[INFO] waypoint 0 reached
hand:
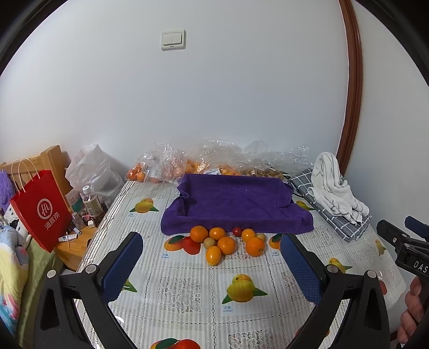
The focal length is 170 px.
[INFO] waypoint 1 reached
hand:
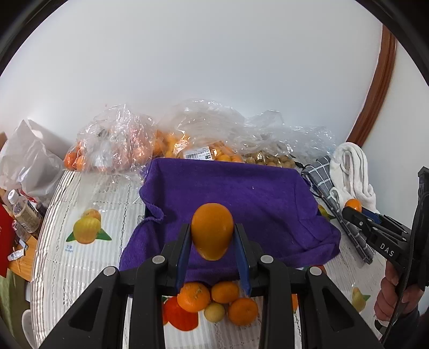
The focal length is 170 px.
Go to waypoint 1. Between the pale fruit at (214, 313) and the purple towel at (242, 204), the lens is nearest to the pale fruit.
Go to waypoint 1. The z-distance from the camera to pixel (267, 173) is 349 millimeters.
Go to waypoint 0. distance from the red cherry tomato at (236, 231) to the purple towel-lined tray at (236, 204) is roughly 115 millimeters
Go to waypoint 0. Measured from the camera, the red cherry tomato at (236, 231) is 370 millimeters away.
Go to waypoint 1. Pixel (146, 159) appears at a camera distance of 291 millimeters.
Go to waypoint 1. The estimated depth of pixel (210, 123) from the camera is 341 millimeters.
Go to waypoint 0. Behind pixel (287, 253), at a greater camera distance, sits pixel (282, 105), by 454 millimeters.
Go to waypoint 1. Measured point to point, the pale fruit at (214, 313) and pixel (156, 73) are 442 millimeters apart.
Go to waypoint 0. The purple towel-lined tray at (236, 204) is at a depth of 472 millimeters.
